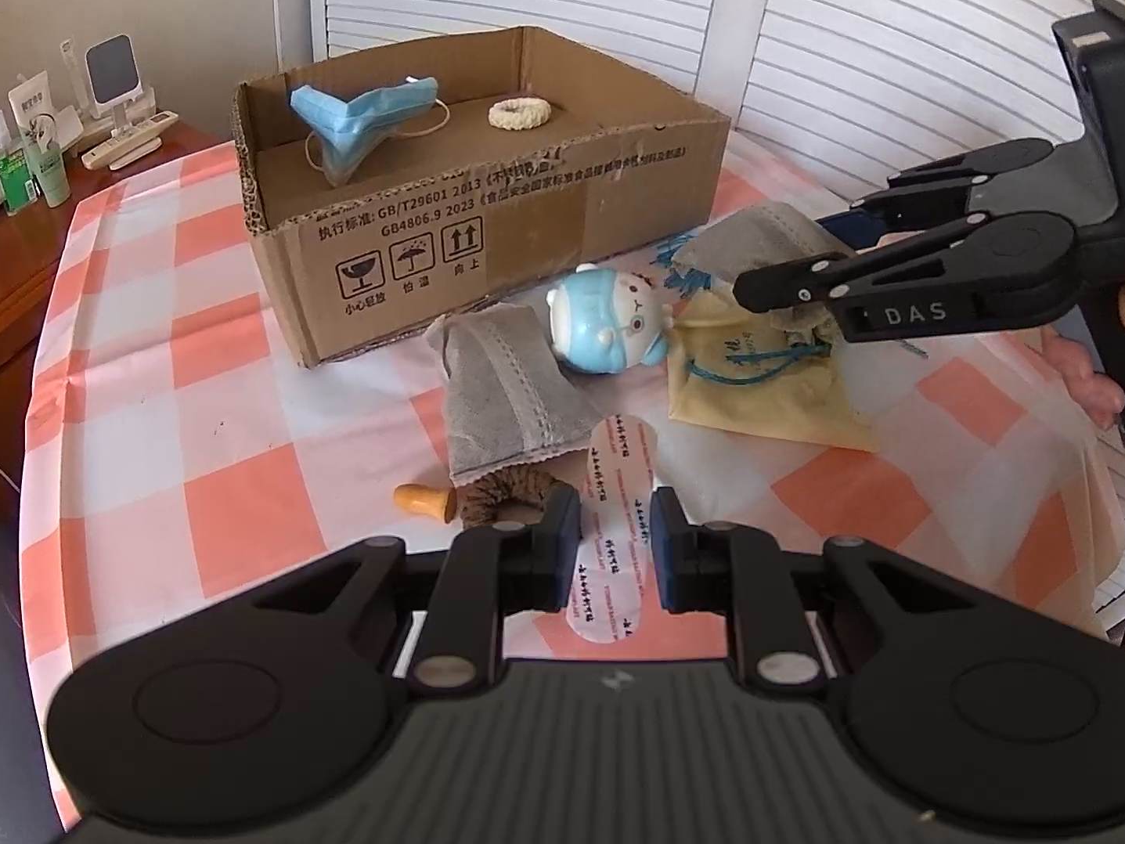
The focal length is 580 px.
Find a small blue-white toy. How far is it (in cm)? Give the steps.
Location: (607, 321)
Opposite edges: (550, 318), (671, 318)
Apparent size = 671 − 550 = 121 px
Actual size ≈ 5.3 cm
Depth = focal length × actual size ÷ apparent size = 580 × 5.3 ÷ 121 = 25.4 cm
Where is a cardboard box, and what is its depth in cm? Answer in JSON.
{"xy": [459, 215], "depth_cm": 24.1}
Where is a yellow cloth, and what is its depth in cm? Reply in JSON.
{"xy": [803, 405], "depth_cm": 25.1}
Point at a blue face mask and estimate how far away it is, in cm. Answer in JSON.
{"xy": [355, 127], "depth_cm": 30.7}
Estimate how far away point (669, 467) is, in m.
0.232
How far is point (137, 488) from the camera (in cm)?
18.4
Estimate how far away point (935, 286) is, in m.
0.154
